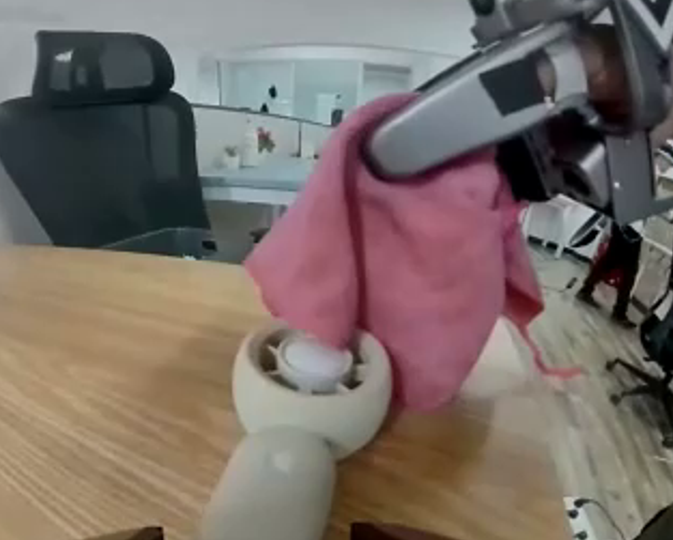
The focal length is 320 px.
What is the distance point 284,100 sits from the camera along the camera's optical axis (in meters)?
5.524

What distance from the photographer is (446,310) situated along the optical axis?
0.527 feet

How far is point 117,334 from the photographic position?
0.205 m

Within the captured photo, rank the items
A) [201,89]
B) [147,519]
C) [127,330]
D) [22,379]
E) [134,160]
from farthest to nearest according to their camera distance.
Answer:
[201,89], [134,160], [127,330], [22,379], [147,519]

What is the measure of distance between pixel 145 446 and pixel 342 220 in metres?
0.142

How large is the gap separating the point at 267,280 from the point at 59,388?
0.149 meters

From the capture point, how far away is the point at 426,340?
165 millimetres

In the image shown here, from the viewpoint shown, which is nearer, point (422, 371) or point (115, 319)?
point (422, 371)

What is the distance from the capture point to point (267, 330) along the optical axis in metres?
0.152

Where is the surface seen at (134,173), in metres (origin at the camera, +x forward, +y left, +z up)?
(0.700, 0.457, 0.257)

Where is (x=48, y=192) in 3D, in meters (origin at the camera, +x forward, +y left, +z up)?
(0.506, 0.539, 0.196)

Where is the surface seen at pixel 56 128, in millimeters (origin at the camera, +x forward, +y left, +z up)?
(524, 528, 334)

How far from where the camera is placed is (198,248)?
0.786 meters

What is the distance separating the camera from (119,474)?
104 mm

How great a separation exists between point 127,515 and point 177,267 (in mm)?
276

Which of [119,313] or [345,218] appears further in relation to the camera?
[119,313]

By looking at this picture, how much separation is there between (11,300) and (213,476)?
0.315 metres

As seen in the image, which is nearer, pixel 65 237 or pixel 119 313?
pixel 119 313

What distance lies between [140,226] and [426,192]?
74.6 cm

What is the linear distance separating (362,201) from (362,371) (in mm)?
78

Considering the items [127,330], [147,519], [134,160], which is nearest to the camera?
[147,519]

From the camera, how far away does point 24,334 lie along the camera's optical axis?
189mm

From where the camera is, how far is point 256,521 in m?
0.070
